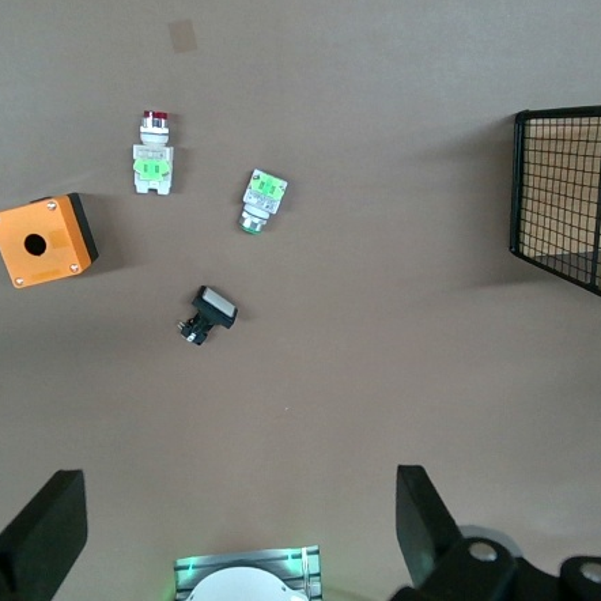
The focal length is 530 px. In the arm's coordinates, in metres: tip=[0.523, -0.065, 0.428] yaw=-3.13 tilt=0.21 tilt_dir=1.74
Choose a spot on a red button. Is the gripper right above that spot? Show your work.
Red button: pixel (152, 152)
Spot straight below the gripper: (254, 226)
Gap right in the picture ≈ -0.100 m
Gap up in the picture ≈ 0.079 m
Picture right, in the arm's axes = (cos(yaw), sin(yaw)) = (cos(-3.13), sin(-3.13)) = (-1.000, -0.012)
Picture up, in the arm's axes = (-sin(yaw), cos(yaw)) = (0.012, -1.000)
Move = gap right * picture right + gap up * picture up = -0.100 * (-1.000, -0.012) + 0.079 * (0.012, -1.000) = (0.101, -0.078) m
Target = tip + move = (0.523, -0.065) + (0.101, -0.078) = (0.624, -0.143) m
Length of the move = sqrt(0.101^2 + (-0.078)^2) = 0.128 m
Lined up (within 0.02 m)? 0.128 >= 0.02, so no
